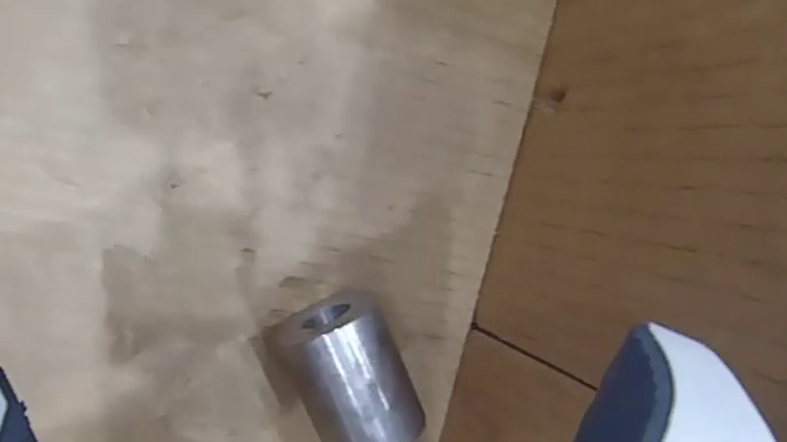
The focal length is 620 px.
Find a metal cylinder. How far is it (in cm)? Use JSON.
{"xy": [350, 387], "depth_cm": 20.3}
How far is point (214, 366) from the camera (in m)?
0.222
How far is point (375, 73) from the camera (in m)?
0.211
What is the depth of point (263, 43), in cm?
19.8
